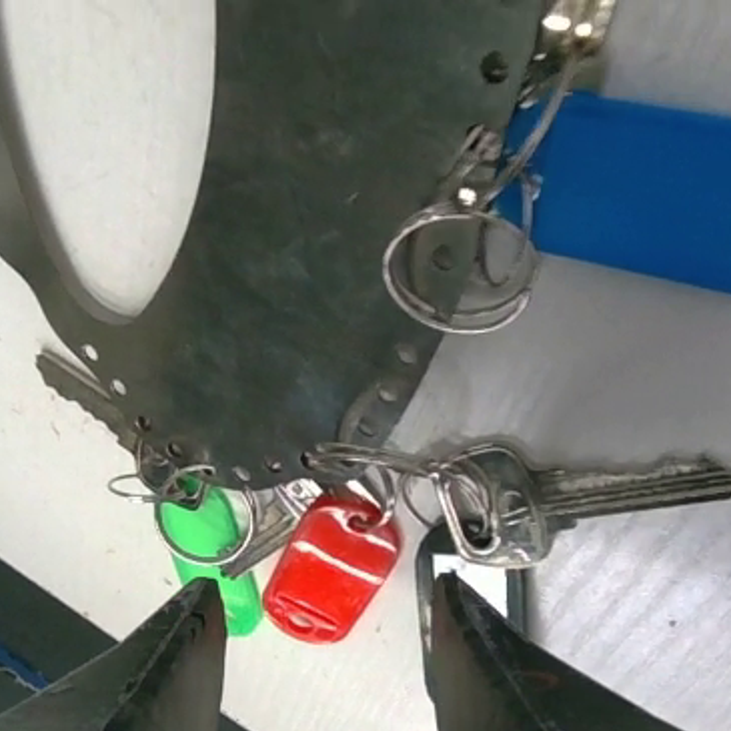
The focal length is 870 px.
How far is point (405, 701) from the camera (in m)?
0.21
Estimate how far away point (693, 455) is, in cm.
13.8
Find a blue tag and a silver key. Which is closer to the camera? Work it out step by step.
Blue tag: pixel (711, 201), depth: about 11.1 cm
Silver key: pixel (547, 499), depth: about 15.5 cm
Compare the depths: 11.1 < 15.5
Answer: blue tag
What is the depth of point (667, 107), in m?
0.11
